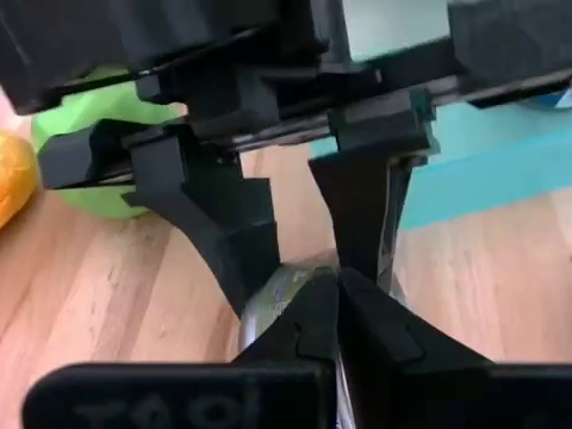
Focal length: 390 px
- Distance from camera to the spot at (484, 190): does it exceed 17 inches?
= No
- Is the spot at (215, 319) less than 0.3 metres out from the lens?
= Yes
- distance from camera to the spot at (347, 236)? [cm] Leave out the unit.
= 11
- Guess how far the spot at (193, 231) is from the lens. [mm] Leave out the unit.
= 128
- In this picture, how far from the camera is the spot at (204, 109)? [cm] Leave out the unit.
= 10
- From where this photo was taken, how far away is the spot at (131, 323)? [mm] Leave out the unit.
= 203
